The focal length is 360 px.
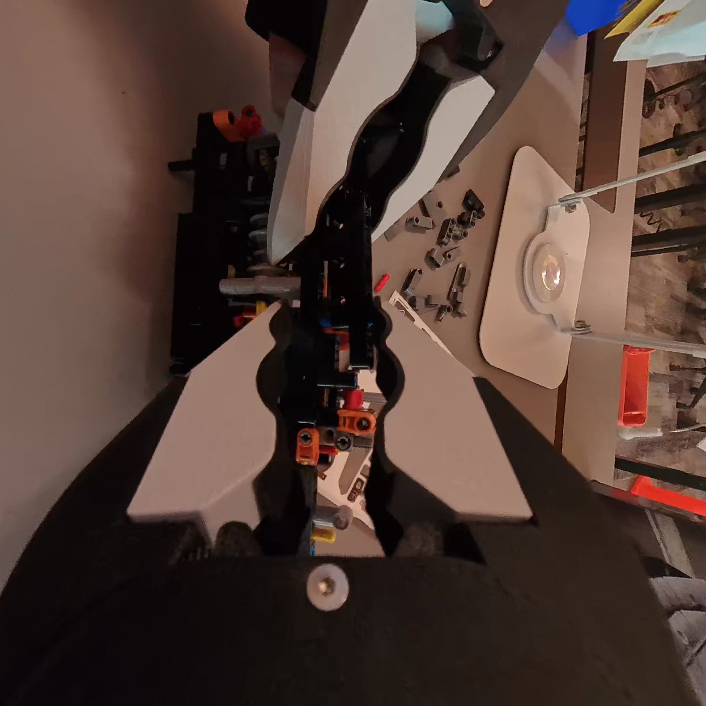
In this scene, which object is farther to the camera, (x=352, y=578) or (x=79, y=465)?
(x=79, y=465)

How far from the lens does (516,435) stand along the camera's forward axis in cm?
8.1

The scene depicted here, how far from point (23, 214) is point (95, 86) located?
70mm

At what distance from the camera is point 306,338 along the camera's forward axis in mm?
148

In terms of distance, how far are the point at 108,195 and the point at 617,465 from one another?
6.888 feet

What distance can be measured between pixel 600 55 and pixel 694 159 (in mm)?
301

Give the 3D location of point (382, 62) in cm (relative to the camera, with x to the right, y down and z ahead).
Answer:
(0.9, -9.2, 11.1)

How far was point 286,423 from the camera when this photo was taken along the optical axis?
0.490 feet

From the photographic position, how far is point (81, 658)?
0.042 meters

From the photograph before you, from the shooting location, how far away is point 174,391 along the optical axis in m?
0.086

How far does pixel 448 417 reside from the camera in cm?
8.4

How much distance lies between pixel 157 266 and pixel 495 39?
174 millimetres

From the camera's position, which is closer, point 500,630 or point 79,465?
point 500,630

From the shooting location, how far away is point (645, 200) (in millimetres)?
1723

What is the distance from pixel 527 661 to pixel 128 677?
4.7cm

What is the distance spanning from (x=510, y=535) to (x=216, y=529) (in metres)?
0.050

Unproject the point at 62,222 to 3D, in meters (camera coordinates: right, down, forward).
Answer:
(-0.133, -0.060, 0.154)

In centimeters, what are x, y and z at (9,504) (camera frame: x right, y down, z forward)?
(-15.1, 6.6, 15.1)

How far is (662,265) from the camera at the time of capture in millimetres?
2848

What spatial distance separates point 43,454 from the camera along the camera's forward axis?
157 mm

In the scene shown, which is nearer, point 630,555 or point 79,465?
point 630,555
